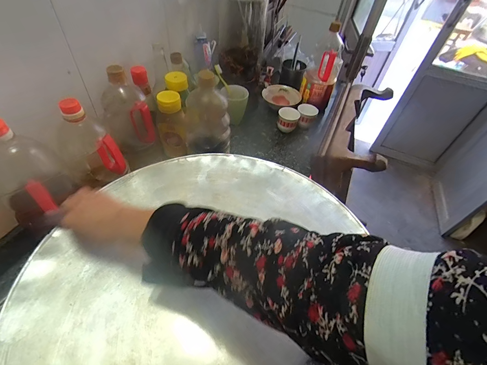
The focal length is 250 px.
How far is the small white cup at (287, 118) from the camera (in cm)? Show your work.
Opposite edges: (288, 107), (288, 133)
Actual size ≈ 9.2 cm
Apparent size = 133 − 107 = 26 px
Depth = focal length × actual size ÷ apparent size = 250 × 9.2 ÷ 26 = 88.5 cm
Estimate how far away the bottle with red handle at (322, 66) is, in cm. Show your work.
Opposite edges: (340, 22), (311, 104)
Actual size ≈ 31.9 cm
Apparent size = √((340 − 311)² + (104 − 22)²) = 87 px
Depth = focal length × actual size ÷ apparent size = 250 × 31.9 ÷ 87 = 91.7 cm
